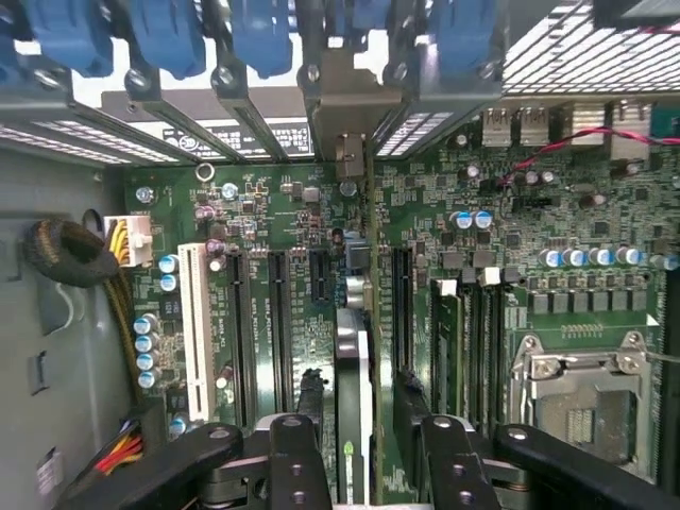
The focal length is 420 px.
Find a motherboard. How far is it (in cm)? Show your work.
Location: (515, 292)
Opposite edges: (137, 342), (663, 301)
Apparent size = √((663 - 137)² + (342 - 301)²) = 528 px
Actual size ≈ 27.0 cm
Distance = focal length · actual size / apparent size = 420 · 27.0 / 528 = 21.5 cm
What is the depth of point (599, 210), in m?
0.212
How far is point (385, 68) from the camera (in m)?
0.097
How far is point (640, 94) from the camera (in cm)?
17.2
